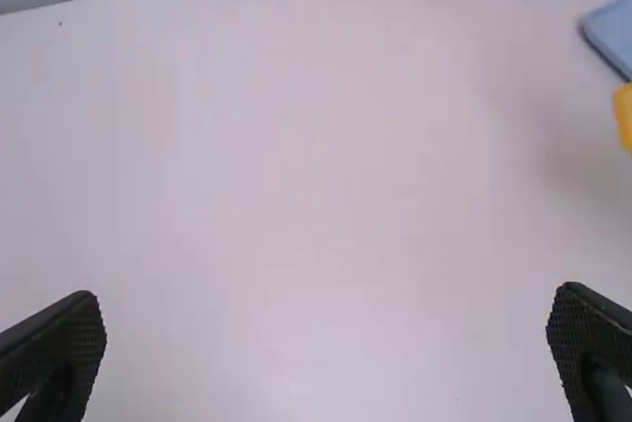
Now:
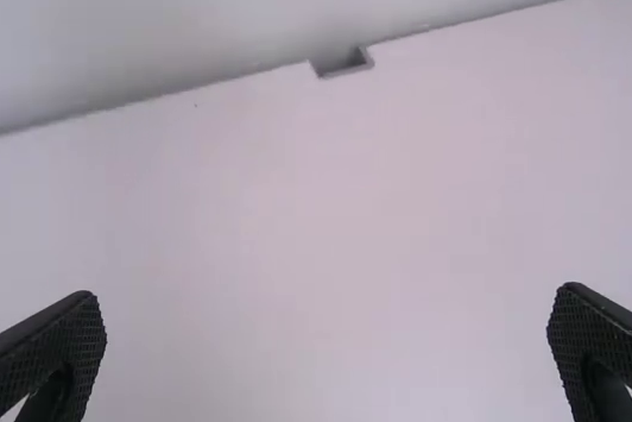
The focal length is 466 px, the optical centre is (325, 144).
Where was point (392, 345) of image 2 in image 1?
[328, 274]
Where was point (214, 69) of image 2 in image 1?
out of view
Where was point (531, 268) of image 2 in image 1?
[450, 182]
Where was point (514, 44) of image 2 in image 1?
out of view
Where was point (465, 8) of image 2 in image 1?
out of view
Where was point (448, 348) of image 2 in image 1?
[383, 270]
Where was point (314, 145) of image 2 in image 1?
[215, 69]
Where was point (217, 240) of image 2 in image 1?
[110, 184]
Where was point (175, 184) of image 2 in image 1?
[42, 121]
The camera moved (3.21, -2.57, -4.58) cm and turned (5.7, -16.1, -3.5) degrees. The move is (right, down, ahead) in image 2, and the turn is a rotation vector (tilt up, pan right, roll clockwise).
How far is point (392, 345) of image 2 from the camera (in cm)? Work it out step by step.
Same point in image 1: (328, 274)
Lens distortion: small
Corrected for the turn = (328, 274) rotated by (-5.7, 16.1, 3.5) degrees = (455, 337)
Parallax in x = 455 - 392 = 63 px
Pixels from centre = 455 - 325 = 130 px
Depth = (focal length × move right - pixels from centre × move ahead) / parallax = (466 × 3.21 - 130 × (-4.58)) / 63 = (1495.86 - (-595.4)) / 63 = 2091.26 / 63 = 33.2 cm
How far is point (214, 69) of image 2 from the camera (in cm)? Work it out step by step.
Same point in image 1: out of view, so can't triangulate
Depth by eye ≈ 48.8 cm
